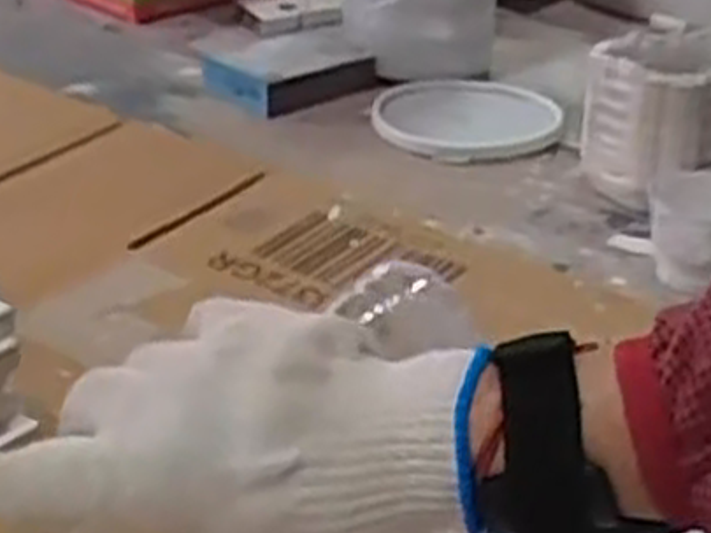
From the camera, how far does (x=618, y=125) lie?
0.79 metres

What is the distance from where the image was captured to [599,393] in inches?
15.14

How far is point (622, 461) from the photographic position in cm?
37.9

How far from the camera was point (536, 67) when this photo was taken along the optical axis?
1.07 m

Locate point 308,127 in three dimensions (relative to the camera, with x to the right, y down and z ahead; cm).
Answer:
(-3.1, -9.2, 93.0)

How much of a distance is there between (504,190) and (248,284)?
0.20 meters

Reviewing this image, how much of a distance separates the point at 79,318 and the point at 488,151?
314 millimetres

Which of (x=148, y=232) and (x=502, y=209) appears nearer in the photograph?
(x=148, y=232)

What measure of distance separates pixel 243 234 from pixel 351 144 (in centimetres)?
20.2

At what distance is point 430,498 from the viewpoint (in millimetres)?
386

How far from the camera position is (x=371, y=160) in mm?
896

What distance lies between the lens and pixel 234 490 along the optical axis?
1.285ft

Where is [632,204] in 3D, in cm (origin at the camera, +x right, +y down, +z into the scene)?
(16.2, -3.6, 80.8)

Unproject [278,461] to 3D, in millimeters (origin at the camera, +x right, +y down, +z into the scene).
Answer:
(-22, 55, 392)

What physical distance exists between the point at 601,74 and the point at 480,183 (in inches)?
3.93

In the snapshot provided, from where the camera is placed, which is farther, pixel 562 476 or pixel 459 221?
pixel 459 221

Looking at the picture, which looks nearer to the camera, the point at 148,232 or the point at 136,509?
the point at 136,509

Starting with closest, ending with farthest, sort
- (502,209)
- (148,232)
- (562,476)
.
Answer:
(562,476) < (148,232) < (502,209)

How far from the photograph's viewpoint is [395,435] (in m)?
0.39

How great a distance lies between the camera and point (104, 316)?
66.4cm

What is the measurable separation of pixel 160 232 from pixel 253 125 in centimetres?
20.7

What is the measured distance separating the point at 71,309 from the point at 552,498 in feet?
1.14

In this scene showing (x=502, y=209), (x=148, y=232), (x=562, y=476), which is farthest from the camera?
(x=502, y=209)
